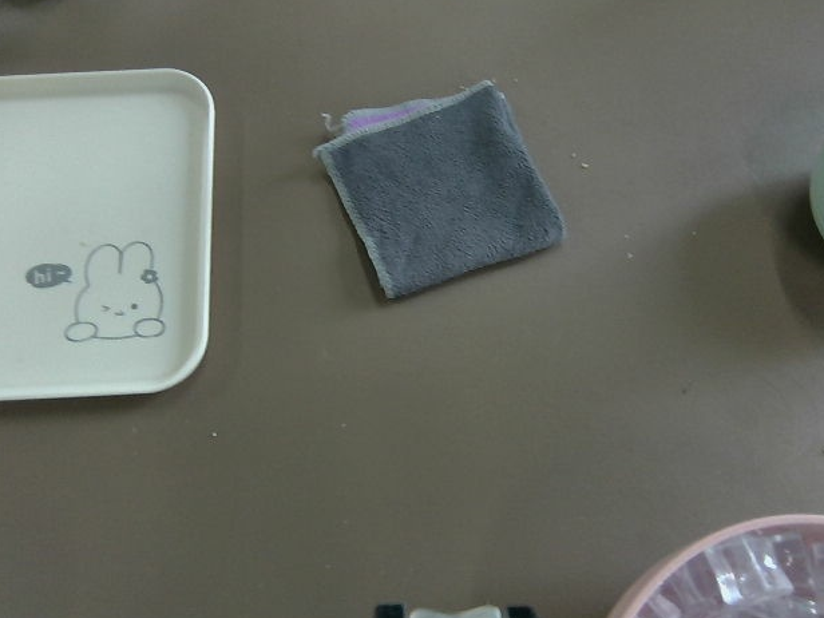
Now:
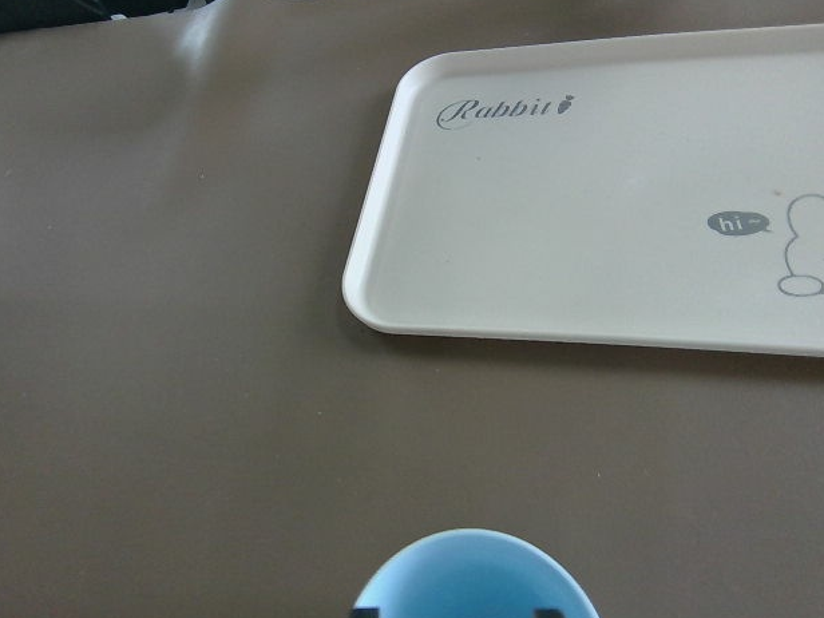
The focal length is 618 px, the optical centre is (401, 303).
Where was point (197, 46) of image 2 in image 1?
out of view
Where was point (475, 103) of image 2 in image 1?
out of view
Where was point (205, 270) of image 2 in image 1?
out of view
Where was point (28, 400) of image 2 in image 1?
out of view
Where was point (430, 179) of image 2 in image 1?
out of view
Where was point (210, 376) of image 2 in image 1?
out of view
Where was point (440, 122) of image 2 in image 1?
out of view
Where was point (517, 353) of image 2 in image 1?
out of view
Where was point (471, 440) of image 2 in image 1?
out of view
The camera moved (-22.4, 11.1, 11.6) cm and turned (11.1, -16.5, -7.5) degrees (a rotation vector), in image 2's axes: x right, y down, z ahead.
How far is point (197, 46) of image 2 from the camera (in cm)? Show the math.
Match in image 1: out of view, so can't triangulate
Depth by eye ≈ 53.6 cm
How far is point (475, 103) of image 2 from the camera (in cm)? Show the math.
Match in image 1: out of view, so can't triangulate
Depth by eye ≈ 41.2 cm
